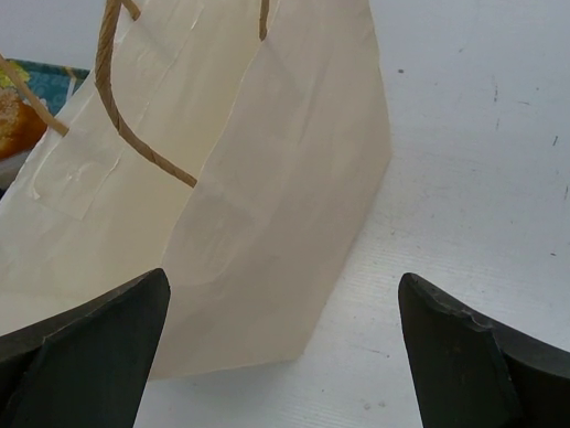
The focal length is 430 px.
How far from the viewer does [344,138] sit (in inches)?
12.84

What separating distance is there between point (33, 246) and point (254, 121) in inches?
5.27

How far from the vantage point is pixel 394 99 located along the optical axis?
0.512 metres

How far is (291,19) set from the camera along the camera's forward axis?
22.0cm

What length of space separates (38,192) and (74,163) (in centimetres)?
2.4

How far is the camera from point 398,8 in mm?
541

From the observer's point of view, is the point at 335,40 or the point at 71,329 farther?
the point at 335,40

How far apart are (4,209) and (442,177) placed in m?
0.412

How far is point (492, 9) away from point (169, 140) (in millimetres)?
445

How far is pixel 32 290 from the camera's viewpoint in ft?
0.749

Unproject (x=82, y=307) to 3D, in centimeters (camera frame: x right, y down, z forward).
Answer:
(-5.1, 2.4, 10.9)

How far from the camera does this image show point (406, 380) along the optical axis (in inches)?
17.06

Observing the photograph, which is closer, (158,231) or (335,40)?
(335,40)

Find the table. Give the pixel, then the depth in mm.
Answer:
(520, 129), 475 mm

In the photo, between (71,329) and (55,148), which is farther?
(55,148)

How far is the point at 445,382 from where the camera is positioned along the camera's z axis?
101 millimetres

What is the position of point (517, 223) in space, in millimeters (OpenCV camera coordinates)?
(249, 10, 451)

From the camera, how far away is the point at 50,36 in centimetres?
63.5
